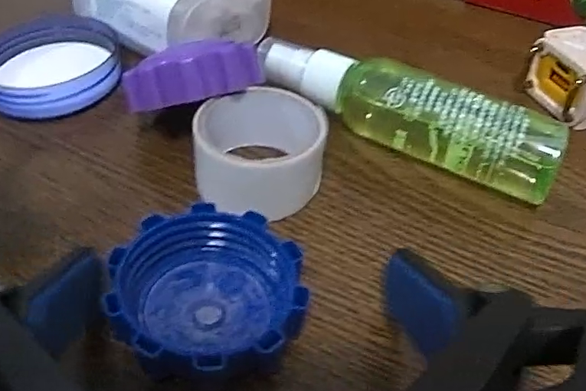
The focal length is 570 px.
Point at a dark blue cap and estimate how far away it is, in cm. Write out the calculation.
Location: (203, 298)
Edges: (103, 311), (302, 274)
Apparent span = √((302 − 103)² + (311 − 274)²) = 202 px
True span ≈ 5.1 cm
Depth = focal length × true span / apparent span = 570 × 5.1 / 202 = 14.4 cm
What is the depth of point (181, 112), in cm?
23.9
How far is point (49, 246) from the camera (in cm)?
17.9
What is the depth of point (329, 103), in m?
0.22
